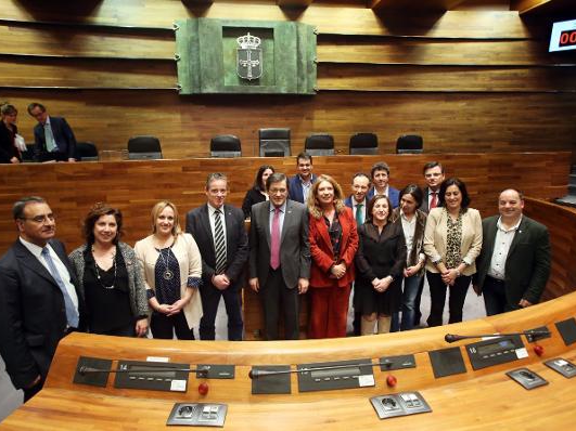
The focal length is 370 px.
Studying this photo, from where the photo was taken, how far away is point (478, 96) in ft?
22.0

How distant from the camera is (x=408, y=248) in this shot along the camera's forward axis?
8.45 ft

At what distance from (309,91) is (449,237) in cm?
418

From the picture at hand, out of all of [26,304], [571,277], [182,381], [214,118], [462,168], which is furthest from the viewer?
[214,118]

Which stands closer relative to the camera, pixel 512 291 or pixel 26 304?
pixel 26 304

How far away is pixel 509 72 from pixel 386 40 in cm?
234

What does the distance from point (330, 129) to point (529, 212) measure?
3.32 metres

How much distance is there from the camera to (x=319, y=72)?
6.13 meters

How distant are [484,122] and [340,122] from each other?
2.68 meters

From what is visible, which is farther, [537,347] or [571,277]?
[571,277]

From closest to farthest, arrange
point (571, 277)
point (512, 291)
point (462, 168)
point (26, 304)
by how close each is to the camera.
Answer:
point (26, 304) → point (512, 291) → point (571, 277) → point (462, 168)

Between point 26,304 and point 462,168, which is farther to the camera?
point 462,168

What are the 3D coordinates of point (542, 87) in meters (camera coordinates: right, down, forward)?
(4.58, -2.31, 6.80)

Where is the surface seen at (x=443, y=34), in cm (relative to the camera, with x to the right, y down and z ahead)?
(264, -309, 637)

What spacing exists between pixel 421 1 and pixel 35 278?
21.2 ft

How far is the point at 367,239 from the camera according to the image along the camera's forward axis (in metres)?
2.46

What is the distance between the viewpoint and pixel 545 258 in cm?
228

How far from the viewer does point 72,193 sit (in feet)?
12.1

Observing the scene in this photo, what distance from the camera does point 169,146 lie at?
5.87 m

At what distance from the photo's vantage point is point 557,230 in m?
3.43

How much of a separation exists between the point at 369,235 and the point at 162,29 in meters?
4.81

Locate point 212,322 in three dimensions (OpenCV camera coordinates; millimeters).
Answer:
(-509, 715, 2456)

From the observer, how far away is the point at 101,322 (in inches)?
72.7
